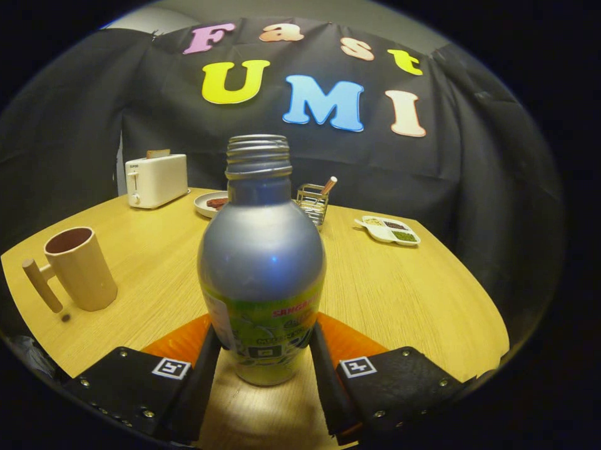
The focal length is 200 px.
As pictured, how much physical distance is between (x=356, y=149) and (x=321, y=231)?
0.462 m

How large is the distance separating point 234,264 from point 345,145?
77.0cm

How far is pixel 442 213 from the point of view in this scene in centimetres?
72.9

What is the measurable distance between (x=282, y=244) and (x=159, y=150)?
705 millimetres

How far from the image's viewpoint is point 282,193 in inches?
3.22

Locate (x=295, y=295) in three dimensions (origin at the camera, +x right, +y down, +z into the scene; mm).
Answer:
(-1, 32, 76)

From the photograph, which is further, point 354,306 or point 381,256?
point 381,256

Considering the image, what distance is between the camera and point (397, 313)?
0.232m

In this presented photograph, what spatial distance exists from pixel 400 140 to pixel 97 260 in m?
0.935

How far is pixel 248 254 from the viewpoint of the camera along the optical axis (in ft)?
0.231

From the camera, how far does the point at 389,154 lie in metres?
0.704

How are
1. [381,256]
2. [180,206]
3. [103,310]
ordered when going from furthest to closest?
[180,206], [381,256], [103,310]

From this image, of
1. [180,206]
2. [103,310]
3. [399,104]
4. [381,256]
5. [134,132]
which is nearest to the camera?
[103,310]

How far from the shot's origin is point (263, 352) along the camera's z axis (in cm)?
8.7

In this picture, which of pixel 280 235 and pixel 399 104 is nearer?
pixel 280 235

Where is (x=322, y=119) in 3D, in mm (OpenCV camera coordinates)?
(103, -465, 693)

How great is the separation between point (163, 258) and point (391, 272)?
392 mm

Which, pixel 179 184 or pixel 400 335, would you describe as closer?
pixel 400 335

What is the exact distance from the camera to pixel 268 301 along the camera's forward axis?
0.072m

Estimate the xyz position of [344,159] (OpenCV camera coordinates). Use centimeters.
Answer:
(17.3, -28.4, 73.7)

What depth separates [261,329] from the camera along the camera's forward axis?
78 millimetres

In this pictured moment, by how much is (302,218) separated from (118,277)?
31.0cm

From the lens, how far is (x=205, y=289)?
77 millimetres
